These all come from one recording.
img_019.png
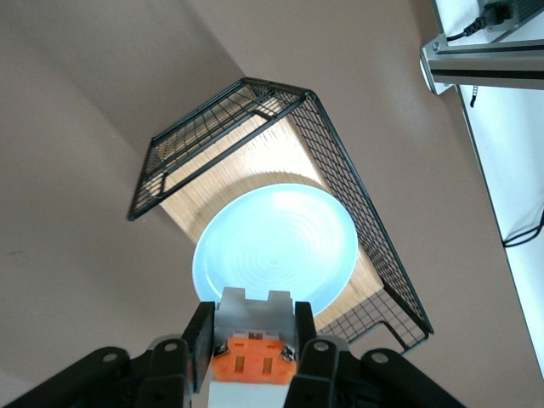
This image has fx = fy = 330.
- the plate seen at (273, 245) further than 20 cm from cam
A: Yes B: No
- A
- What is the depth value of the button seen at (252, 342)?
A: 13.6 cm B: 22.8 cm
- A
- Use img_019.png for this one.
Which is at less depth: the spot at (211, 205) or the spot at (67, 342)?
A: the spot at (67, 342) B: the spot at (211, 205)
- B
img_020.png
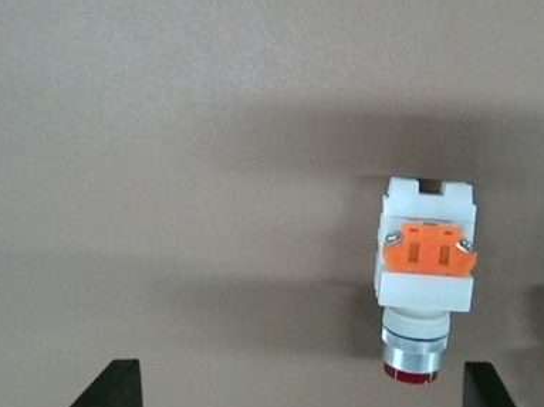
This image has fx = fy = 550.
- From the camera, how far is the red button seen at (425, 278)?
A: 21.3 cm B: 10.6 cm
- A
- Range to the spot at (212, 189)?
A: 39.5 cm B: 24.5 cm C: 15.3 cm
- B
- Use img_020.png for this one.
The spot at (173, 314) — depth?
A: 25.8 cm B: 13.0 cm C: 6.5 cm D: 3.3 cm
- A
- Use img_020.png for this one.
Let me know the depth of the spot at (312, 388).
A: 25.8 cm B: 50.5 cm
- A
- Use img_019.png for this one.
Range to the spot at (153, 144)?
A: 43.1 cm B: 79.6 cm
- A
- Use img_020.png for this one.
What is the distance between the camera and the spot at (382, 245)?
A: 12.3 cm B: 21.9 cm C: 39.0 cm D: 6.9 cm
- B
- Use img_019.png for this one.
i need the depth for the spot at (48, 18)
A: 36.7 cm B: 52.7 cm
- A
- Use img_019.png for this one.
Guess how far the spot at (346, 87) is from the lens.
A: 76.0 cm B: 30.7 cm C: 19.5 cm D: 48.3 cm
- D
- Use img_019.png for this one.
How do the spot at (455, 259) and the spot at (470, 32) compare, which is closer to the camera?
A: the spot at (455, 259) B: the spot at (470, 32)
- B
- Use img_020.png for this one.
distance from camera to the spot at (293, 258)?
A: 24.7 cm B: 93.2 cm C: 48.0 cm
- A
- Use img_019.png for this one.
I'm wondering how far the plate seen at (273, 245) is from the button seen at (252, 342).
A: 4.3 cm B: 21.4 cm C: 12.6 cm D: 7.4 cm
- B
